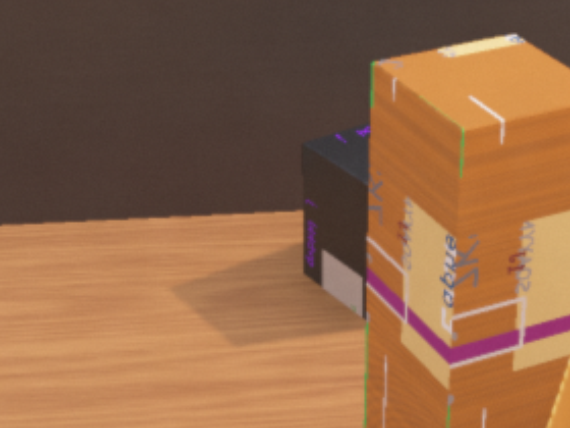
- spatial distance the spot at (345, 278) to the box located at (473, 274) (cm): 24.1
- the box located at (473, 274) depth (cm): 57.3
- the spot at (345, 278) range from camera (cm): 81.1
